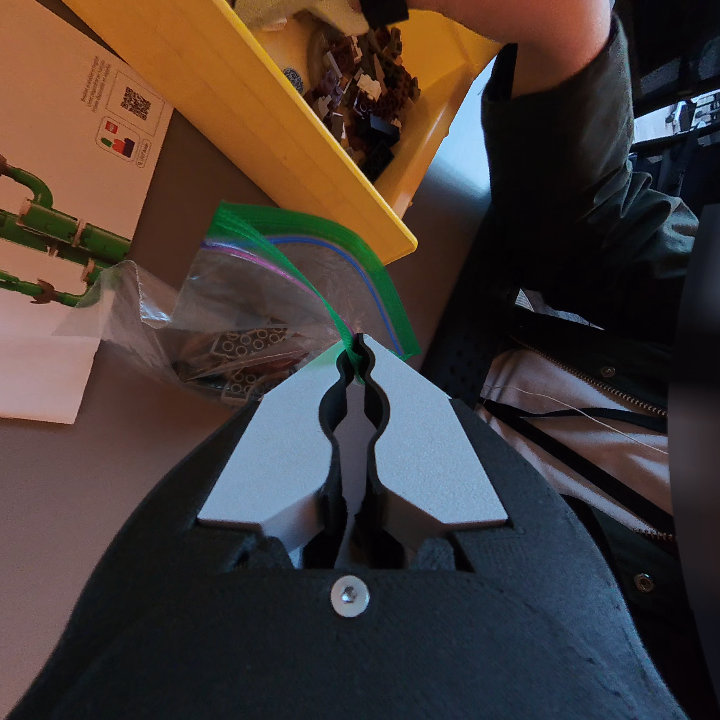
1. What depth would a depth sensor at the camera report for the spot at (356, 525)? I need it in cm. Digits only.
31.4
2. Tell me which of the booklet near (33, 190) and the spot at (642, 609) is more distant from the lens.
spot at (642, 609)
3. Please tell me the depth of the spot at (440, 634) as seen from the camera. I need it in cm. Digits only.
4.5
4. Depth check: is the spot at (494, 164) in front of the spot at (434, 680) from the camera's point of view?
No
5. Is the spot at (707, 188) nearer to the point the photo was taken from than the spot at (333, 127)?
No
